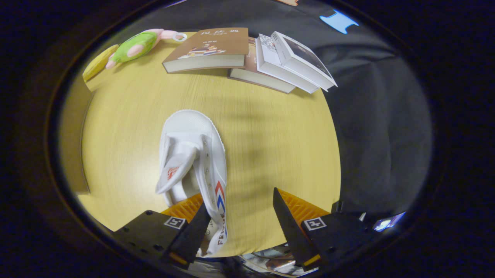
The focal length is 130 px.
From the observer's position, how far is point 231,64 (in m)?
0.204

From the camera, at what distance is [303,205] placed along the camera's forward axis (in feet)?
0.324

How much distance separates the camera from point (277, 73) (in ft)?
0.810

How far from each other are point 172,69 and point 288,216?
32.8 centimetres

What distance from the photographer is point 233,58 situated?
187 millimetres

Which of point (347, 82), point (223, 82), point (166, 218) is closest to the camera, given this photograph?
point (166, 218)

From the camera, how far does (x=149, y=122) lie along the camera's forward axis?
0.549ft

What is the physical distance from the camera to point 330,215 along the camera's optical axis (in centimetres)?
6.7

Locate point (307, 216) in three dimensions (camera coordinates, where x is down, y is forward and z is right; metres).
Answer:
(0.068, 0.079, 0.046)

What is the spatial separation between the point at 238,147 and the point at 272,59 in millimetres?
233

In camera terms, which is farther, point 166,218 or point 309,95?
point 309,95

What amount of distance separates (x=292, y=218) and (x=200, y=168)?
0.340 feet

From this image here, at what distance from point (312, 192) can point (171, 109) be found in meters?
0.383

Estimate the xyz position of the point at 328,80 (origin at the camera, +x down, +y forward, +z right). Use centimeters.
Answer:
(-19.7, 25.5, 21.2)

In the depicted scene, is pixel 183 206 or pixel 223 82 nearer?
pixel 183 206

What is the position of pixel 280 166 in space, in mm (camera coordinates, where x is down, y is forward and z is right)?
(53, 254, 60)

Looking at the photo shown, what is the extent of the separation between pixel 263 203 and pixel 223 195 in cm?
10.5

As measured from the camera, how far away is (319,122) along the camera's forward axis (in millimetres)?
347

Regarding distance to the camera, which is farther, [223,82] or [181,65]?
[223,82]

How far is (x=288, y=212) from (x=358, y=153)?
0.602 metres

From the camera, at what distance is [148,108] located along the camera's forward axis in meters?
0.169

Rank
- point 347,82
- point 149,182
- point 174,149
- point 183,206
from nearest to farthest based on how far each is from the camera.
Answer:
1. point 183,206
2. point 174,149
3. point 149,182
4. point 347,82

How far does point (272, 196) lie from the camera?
233 mm
